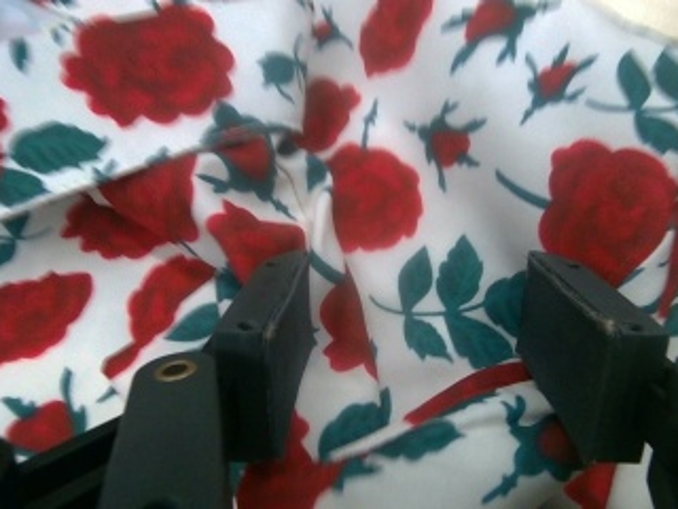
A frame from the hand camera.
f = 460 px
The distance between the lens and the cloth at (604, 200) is 9.5 cm.
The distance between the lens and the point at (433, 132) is 11.5 cm.
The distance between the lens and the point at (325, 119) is 12.6 cm.
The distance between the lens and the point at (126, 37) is 12.7 cm.
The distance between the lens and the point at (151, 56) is 12.6 cm.
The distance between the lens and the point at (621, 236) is 8.8 cm.
